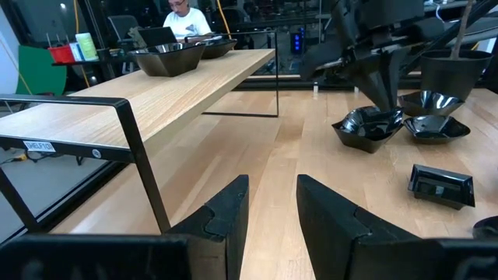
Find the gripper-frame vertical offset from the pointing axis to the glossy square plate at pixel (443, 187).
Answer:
Down: 101 millimetres.
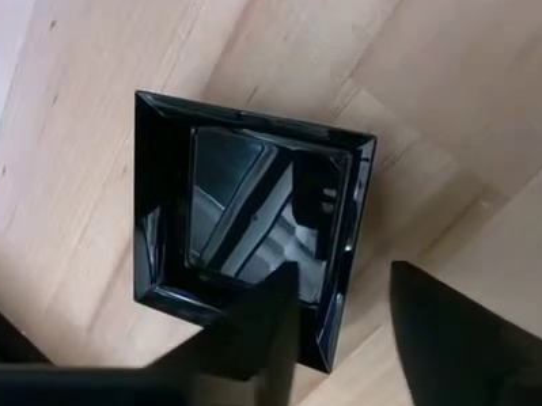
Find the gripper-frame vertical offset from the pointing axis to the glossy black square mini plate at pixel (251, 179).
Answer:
Up: 22 millimetres.
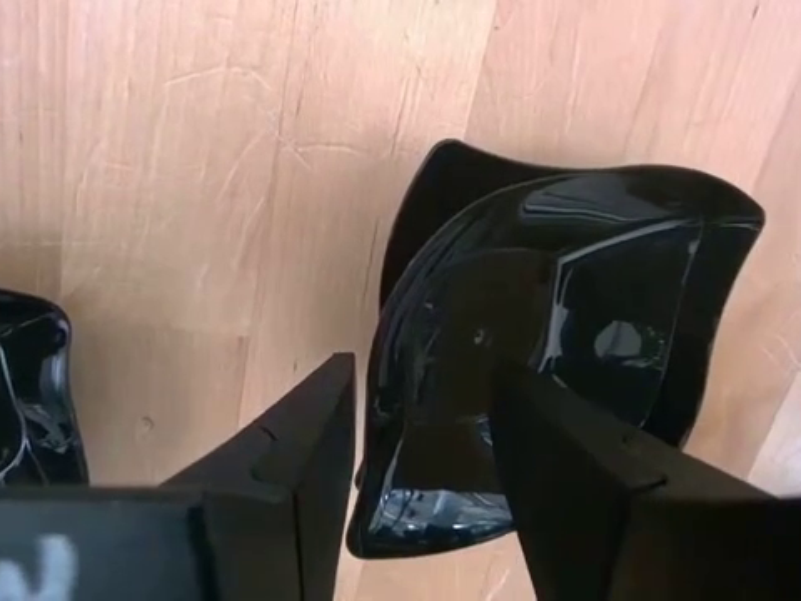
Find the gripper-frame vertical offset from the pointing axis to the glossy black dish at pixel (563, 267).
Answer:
Up: 19 millimetres.
